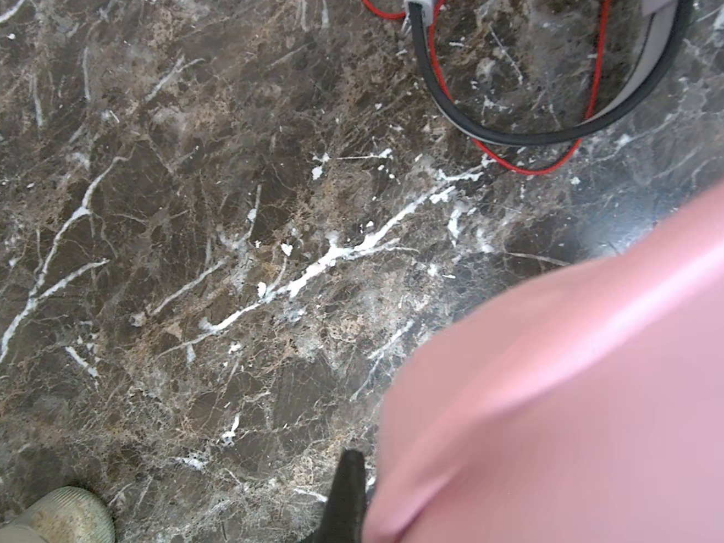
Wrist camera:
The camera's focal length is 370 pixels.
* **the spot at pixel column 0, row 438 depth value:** 14.8 inches
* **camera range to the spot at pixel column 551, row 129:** 10.3 inches
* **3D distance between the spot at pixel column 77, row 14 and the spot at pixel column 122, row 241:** 7.2 inches
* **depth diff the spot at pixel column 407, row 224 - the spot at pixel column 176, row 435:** -2.2 inches
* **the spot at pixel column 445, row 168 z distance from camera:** 10.9 inches
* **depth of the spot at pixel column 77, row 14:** 12.5 inches
